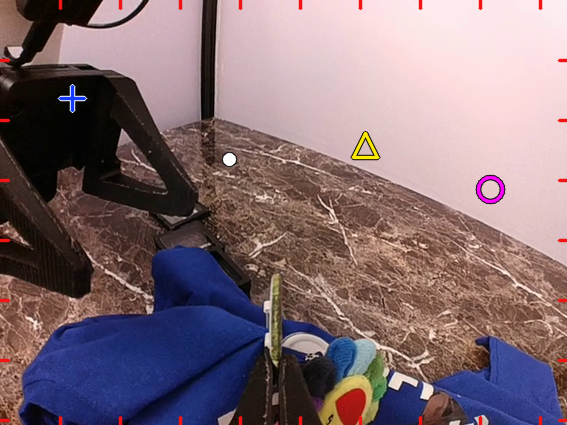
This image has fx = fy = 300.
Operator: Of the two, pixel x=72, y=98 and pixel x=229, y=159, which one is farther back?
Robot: pixel x=229, y=159
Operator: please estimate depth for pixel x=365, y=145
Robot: 60.6 centimeters
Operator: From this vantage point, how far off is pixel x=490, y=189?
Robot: 46.4 centimeters
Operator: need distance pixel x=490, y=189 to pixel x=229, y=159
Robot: 52.0 centimeters
